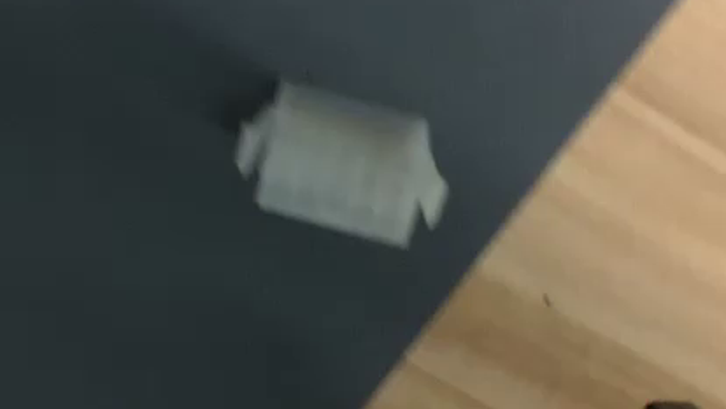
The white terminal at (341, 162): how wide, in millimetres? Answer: Approx. 34 mm
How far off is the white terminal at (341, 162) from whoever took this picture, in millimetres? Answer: Approx. 163 mm
